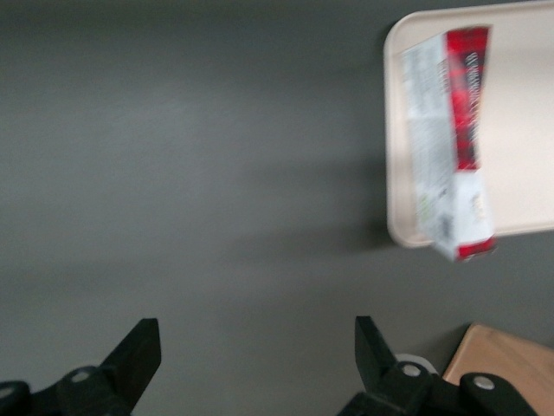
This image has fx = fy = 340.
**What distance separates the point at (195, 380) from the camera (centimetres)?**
46.0cm

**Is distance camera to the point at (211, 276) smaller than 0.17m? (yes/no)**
no

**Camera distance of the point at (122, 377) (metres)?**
0.115m

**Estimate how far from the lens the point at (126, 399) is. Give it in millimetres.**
116mm

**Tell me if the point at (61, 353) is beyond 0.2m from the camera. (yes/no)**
yes

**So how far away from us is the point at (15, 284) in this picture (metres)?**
0.405m

